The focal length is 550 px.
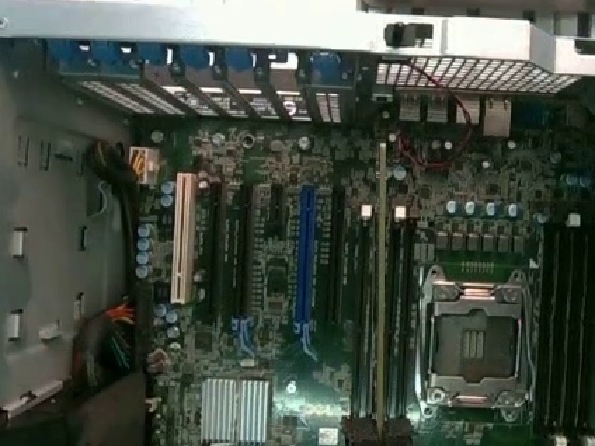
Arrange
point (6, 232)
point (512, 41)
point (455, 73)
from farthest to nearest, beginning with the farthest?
point (455, 73) → point (6, 232) → point (512, 41)

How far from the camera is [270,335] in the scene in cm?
38.2

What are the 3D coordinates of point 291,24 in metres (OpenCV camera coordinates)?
(-0.002, -0.081, 0.226)

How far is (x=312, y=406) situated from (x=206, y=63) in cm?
23.6

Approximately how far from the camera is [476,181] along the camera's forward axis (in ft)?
1.209

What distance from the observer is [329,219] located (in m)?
0.378

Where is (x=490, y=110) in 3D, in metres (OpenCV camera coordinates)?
(0.121, -0.071, 0.337)

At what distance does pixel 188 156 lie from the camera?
15.26 inches

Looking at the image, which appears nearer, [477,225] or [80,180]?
[80,180]

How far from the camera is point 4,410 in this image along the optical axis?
26.4 centimetres

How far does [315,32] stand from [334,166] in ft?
0.520

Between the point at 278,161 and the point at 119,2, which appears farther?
the point at 278,161

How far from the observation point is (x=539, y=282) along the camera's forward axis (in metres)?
0.363

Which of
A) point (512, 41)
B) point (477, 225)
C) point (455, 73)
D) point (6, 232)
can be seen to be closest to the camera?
point (512, 41)

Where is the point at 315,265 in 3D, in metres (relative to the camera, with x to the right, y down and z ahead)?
(0.012, 0.029, 0.378)

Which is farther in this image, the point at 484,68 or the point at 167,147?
the point at 167,147

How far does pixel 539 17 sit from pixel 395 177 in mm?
158

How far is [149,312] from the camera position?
1.249ft

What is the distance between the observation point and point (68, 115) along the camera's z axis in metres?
0.307

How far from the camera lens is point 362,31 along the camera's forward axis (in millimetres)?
224

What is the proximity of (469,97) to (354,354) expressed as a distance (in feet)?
0.611

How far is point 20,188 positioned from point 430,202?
24.2cm

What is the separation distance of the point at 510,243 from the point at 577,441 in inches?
5.43
